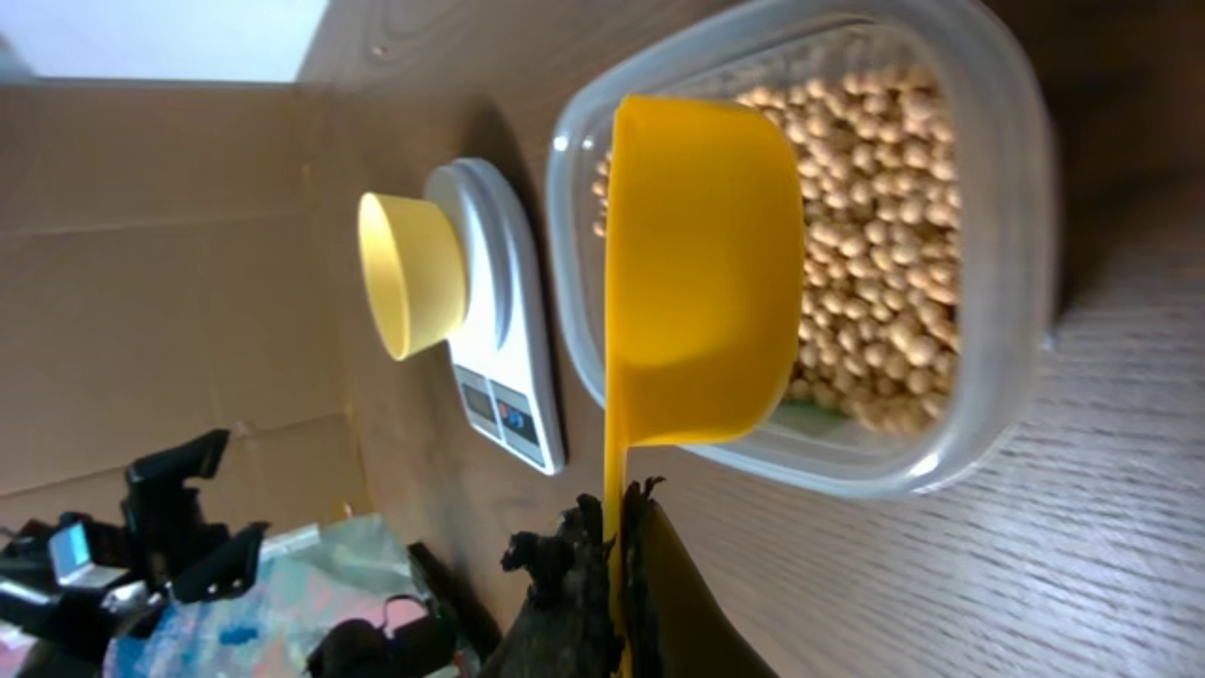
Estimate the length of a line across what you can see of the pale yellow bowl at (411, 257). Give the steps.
True size: about 9.9 cm
Opposite edges: (400, 198), (429, 345)
Size in pixels = sqrt((429 - 400)^2 + (345 - 198)^2) = 150 px
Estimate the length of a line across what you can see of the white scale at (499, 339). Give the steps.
True size: about 21.8 cm
Opposite edges: (469, 159), (519, 458)
Size in pixels = sqrt((519 - 469)^2 + (458 - 159)^2) = 303 px
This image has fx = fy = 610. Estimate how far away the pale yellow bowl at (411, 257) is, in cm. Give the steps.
Depth = focal length * true size / size in pixels = 610 * 9.9 / 150 = 40.3 cm
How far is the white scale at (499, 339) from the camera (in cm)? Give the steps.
Depth = focal length * true size / size in pixels = 610 * 21.8 / 303 = 43.9 cm
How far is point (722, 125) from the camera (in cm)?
10.1
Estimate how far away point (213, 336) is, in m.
1.03
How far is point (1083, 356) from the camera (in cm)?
16.0
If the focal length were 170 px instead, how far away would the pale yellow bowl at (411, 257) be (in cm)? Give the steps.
Depth = focal length * true size / size in pixels = 170 * 9.9 / 150 = 11.2 cm
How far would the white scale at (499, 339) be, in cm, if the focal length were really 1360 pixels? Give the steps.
Depth = focal length * true size / size in pixels = 1360 * 21.8 / 303 = 97.8 cm
